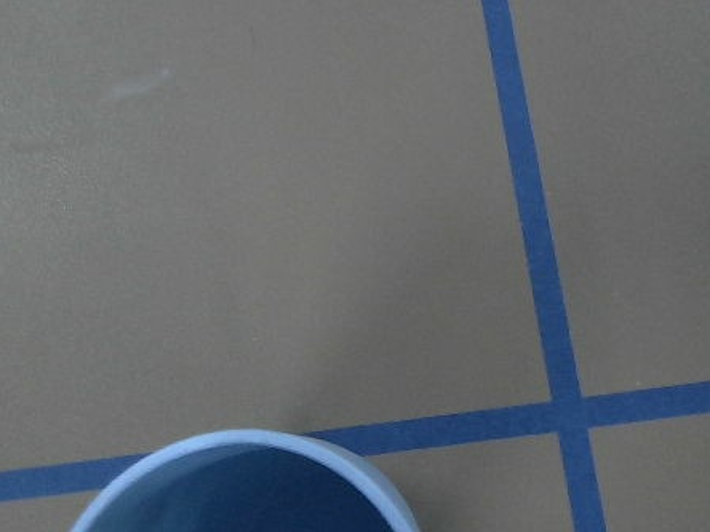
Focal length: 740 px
**Question:** Looking at this photo, what's the depth of the point at 223,194? [cm] No need to be exact.
**Answer:** 27

**Question:** I need the actual distance from the point at 554,403 to the point at 208,106, not the on-screen one. [cm] No need to be exact.
**Answer:** 17

**Question:** The point at 130,373 is how far from the camera? [cm] No need to be exact.
**Answer:** 27

**Question:** distance the point at 584,496 and the point at 130,373
[cm] No need to be exact.
**Answer:** 16

**Question:** How do the point at 584,496 and the point at 208,106 compare, which is closer to the camera?
**Answer:** point at 584,496

**Question:** Please determine how far apart the point at 223,194 and the point at 510,39 are. [cm] No need to be exact.
**Answer:** 12

